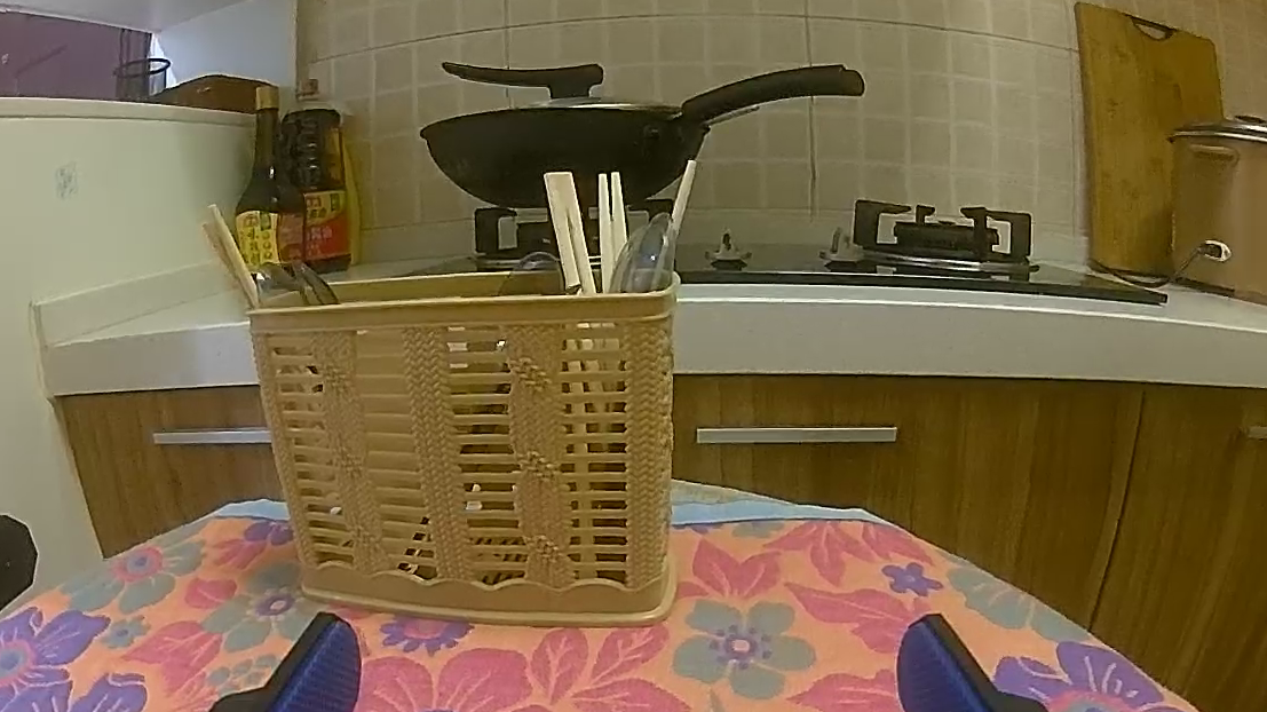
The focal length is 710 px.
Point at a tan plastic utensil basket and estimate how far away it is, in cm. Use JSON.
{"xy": [475, 441], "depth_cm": 27.9}
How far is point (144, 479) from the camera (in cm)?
55.8
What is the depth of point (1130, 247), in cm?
89.5
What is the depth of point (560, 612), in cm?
30.7
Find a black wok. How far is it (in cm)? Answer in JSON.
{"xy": [500, 156], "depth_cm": 64.0}
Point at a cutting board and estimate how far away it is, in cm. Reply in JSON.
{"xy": [1149, 79], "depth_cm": 81.6}
